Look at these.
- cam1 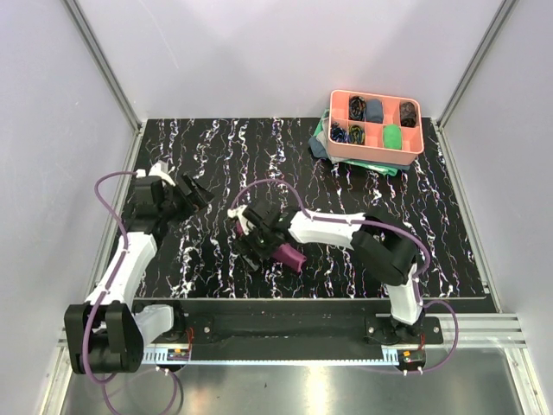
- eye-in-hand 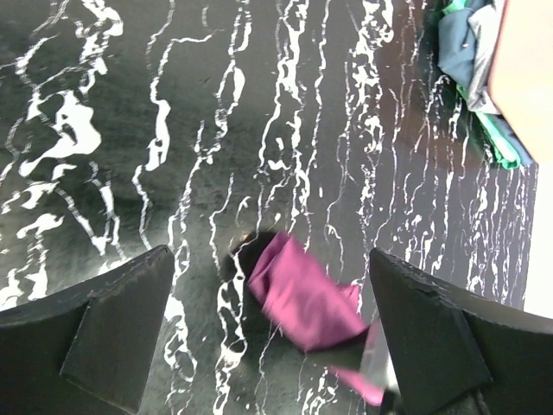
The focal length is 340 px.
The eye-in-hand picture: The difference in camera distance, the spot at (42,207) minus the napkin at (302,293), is -0.09 m.
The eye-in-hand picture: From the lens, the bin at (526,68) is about 0.41 m away.
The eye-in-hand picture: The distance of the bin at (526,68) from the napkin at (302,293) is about 0.39 m.
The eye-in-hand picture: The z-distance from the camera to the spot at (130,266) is 0.11 m.
